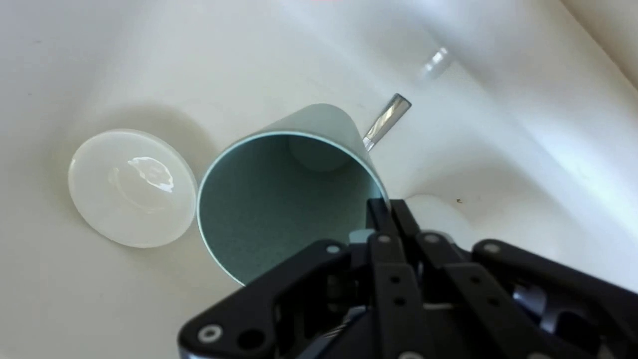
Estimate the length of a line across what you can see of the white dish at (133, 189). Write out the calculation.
Physical size ~ 14.0 cm
Edge pixels: (132, 129), (132, 247)
Size in pixels = 247 - 129 = 118 px
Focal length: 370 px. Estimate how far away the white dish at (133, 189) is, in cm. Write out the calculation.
Distance = focal length * physical size / size in pixels = 370 * 14.0 / 118 = 43.9 cm
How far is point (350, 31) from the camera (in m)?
0.35
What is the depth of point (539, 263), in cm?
11.2
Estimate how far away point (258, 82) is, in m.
0.38
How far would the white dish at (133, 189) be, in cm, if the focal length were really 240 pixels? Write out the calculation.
Distance = focal length * physical size / size in pixels = 240 * 14.0 / 118 = 28.5 cm
